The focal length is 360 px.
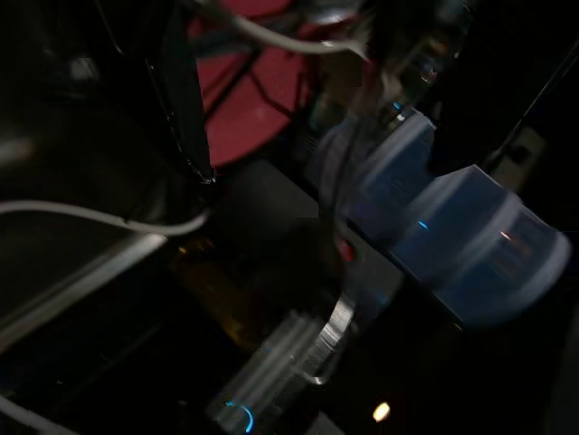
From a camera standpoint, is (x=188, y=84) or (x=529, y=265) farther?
(x=529, y=265)

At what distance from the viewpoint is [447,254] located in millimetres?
551

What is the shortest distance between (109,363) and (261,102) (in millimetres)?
388

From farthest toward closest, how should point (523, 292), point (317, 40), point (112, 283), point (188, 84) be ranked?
point (523, 292) → point (112, 283) → point (317, 40) → point (188, 84)

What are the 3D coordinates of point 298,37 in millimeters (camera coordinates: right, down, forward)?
(10, -156, 296)

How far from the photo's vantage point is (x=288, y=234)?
429mm

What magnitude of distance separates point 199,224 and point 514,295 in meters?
0.457

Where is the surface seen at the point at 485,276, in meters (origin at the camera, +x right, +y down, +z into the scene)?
(0.301, 0.081, 0.534)

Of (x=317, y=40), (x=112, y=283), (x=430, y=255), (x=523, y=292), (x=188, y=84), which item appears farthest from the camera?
(x=430, y=255)

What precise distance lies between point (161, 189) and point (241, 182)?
0.309ft

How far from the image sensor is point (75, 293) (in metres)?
0.399

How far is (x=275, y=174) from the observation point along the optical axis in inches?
18.40

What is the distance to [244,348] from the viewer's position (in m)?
0.487

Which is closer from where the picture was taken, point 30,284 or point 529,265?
point 30,284

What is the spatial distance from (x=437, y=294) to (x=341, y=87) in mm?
384

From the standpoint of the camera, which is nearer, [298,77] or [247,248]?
[298,77]

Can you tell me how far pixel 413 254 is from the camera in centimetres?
58.6

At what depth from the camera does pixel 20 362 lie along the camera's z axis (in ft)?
1.270

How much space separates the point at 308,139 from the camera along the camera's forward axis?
20.44 inches

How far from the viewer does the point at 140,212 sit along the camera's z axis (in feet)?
1.393

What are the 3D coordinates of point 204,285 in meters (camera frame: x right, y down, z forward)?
(-0.118, 0.088, 0.506)

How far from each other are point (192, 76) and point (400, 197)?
526 mm

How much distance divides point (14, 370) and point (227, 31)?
418mm
